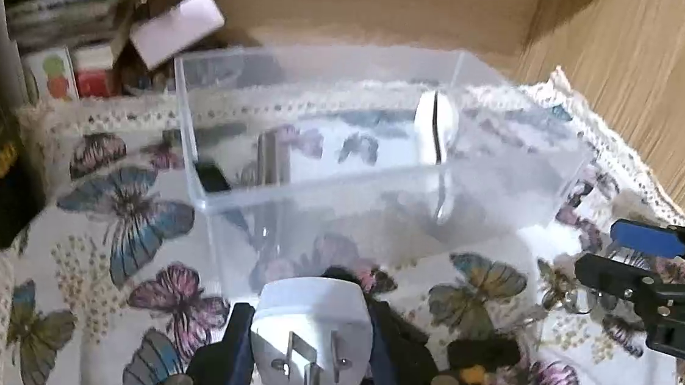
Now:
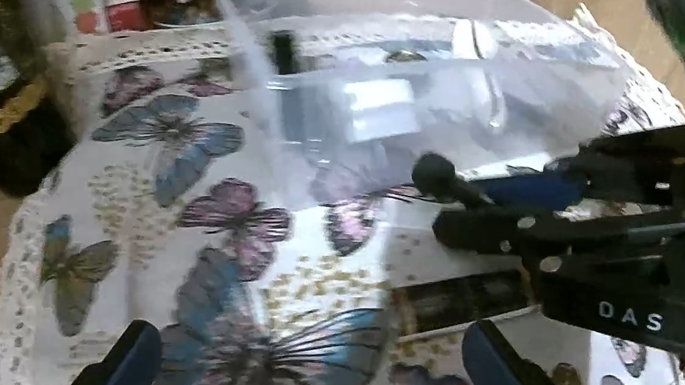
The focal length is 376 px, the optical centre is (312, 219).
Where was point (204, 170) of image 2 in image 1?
[154, 252]
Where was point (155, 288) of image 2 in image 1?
[106, 363]
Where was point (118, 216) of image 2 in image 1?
[77, 288]
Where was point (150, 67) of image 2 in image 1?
[115, 135]
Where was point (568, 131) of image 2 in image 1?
[522, 215]
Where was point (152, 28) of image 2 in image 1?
[119, 94]
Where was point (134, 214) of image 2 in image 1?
[91, 287]
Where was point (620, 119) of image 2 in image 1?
[583, 191]
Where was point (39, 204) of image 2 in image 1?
[8, 264]
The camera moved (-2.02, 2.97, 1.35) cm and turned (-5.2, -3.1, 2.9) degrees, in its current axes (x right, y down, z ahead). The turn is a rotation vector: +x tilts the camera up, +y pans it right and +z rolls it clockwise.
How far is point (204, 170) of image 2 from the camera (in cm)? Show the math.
In image 1: (154, 252)
Lens distortion: too large to triangulate
Depth ≈ 18.9 cm
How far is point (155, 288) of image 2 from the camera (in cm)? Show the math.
In image 1: (106, 363)
Lens distortion: too large to triangulate
Depth ≈ 14.6 cm
